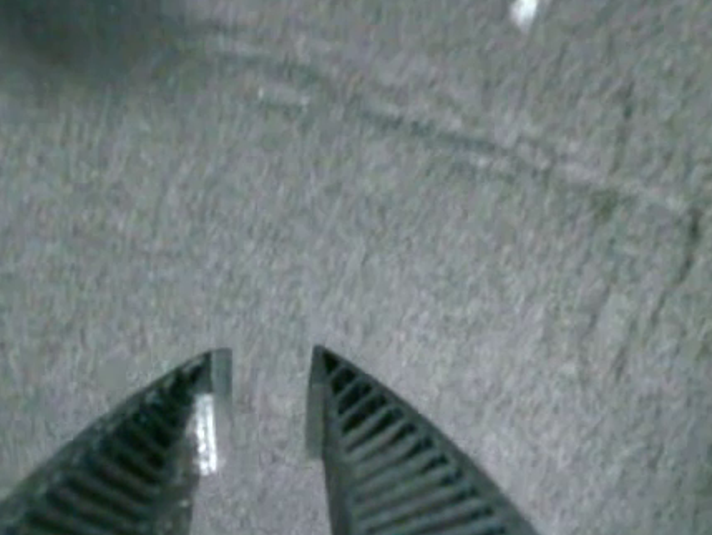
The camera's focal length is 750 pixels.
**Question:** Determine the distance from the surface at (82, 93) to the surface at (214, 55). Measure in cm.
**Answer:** Looks like 3.7 cm.

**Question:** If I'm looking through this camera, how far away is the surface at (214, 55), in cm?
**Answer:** The surface at (214, 55) sits about 19.0 cm away.

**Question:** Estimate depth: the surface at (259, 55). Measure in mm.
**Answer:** 191 mm or so.

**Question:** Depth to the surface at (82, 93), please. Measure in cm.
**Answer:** I'd estimate 19.5 cm.

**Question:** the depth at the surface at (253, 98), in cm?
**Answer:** It's about 19.4 cm away.

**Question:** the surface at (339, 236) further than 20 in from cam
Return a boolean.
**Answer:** false

